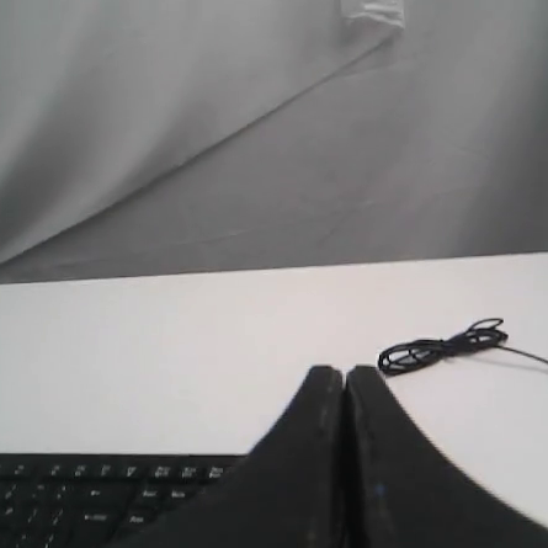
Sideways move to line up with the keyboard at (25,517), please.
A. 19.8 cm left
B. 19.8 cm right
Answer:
A
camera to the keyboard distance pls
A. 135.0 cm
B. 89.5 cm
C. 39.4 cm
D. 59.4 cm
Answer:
C
